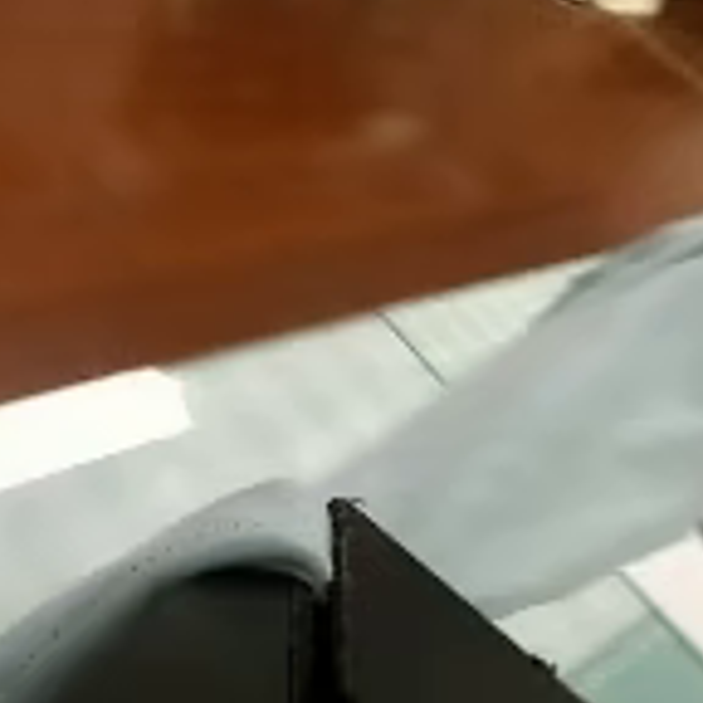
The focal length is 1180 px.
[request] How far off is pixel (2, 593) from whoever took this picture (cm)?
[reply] Depth: 74.9 centimeters.
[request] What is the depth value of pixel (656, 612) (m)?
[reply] The depth is 1.033 meters.
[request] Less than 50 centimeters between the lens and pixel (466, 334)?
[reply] no
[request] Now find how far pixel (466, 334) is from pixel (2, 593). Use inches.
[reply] 23.9 inches
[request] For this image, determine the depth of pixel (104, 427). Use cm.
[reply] Pixel (104, 427) sits about 88.6 centimeters away.
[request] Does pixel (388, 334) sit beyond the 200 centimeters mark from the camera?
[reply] no
